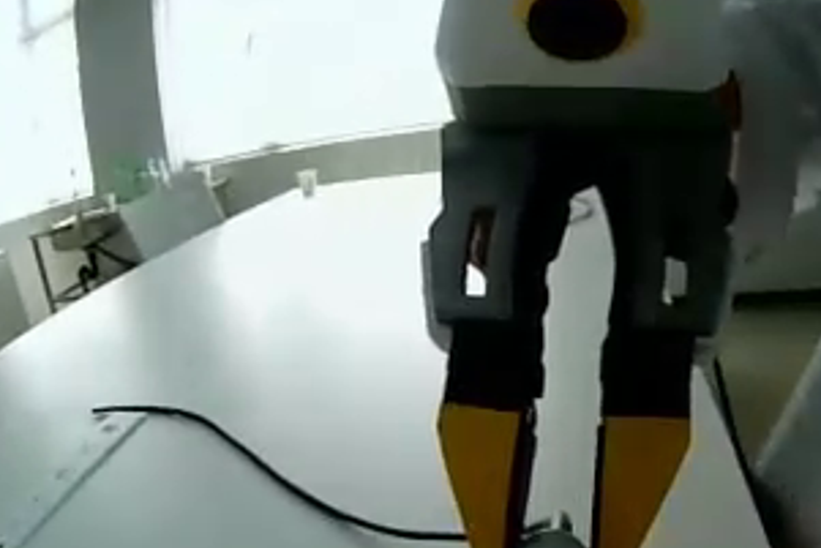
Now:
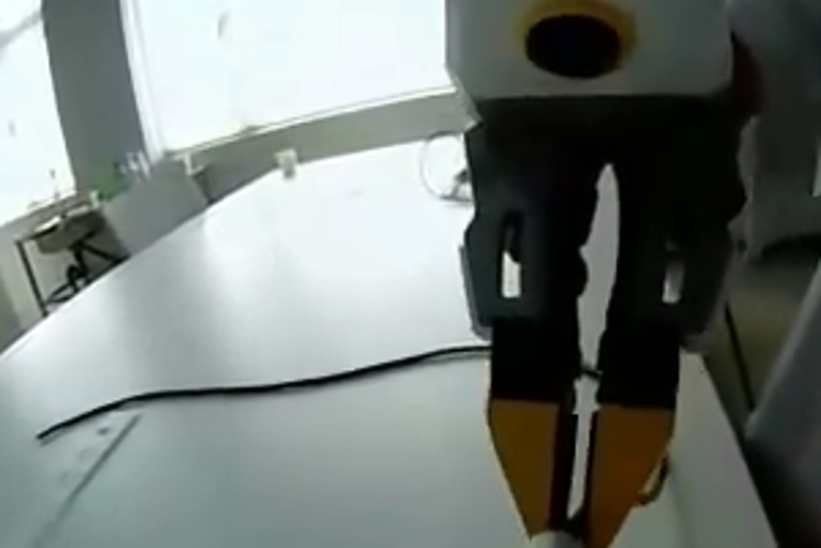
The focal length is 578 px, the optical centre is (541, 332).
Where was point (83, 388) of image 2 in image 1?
[86, 386]
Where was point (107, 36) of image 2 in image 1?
[135, 42]
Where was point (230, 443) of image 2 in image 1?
[235, 450]
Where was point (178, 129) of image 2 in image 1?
[196, 141]
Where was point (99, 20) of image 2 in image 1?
[128, 24]
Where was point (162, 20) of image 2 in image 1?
[190, 30]
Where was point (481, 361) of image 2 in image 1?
hidden
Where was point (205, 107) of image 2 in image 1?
[226, 121]
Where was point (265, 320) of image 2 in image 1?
[277, 334]
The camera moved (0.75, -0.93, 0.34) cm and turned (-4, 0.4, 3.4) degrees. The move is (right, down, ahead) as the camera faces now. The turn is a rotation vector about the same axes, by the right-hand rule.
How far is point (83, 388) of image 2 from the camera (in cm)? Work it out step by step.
Same point in image 1: (86, 386)
Lens distortion: too large to triangulate
Estimated depth ≈ 58.4 cm
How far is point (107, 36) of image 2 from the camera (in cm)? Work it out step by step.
Same point in image 1: (135, 42)
Lens distortion: too large to triangulate
Estimated depth ≈ 205.5 cm
